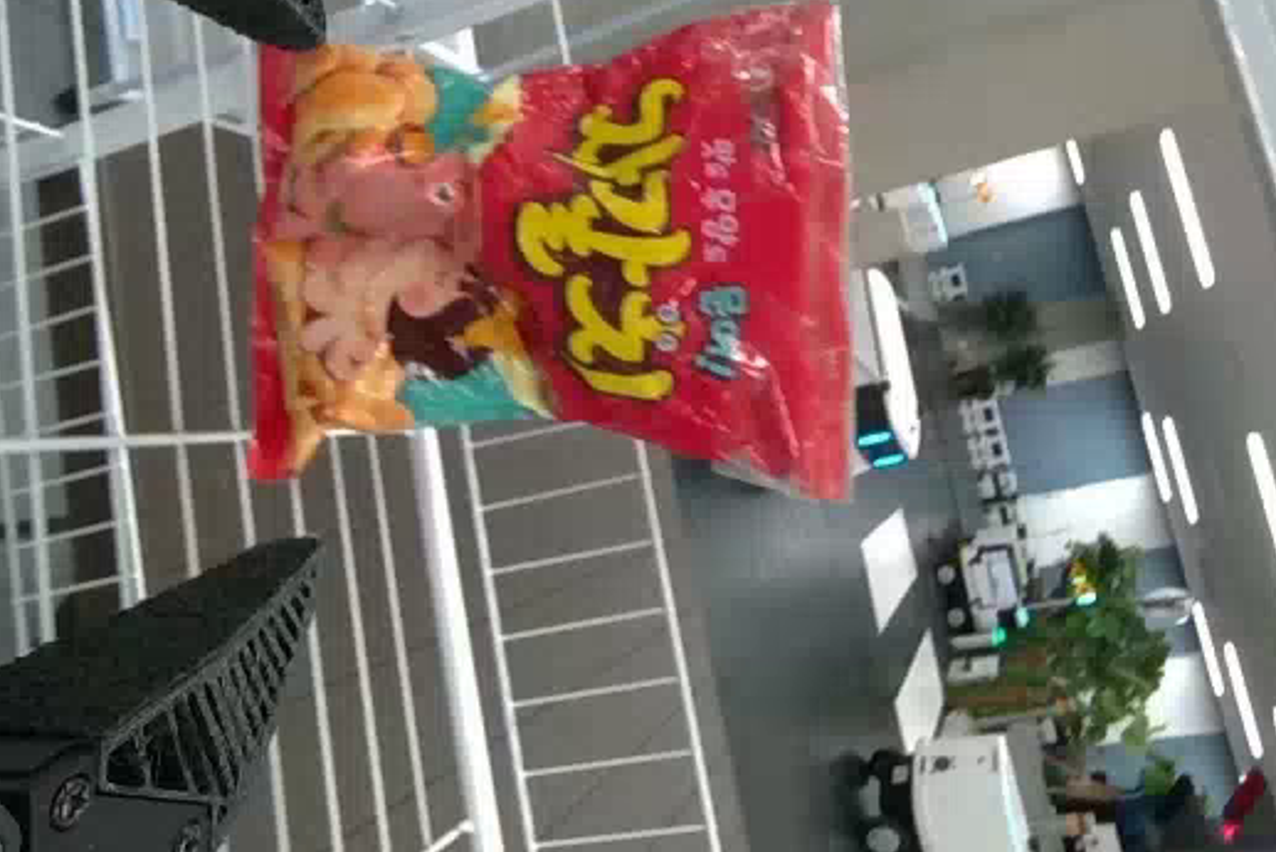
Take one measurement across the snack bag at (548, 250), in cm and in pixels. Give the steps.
Physical size ~ 20.0 cm
Endpoints: (257, 250), (845, 250)
Apparent size = 845 - 257 = 588 px
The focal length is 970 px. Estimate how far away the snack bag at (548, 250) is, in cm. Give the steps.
Depth = focal length * physical size / apparent size = 970 * 20.0 / 588 = 33.0 cm
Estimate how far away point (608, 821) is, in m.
0.834
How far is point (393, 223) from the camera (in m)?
0.319
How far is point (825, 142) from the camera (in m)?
0.337
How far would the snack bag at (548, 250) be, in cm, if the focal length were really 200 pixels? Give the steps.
Depth = focal length * physical size / apparent size = 200 * 20.0 / 588 = 6.8 cm
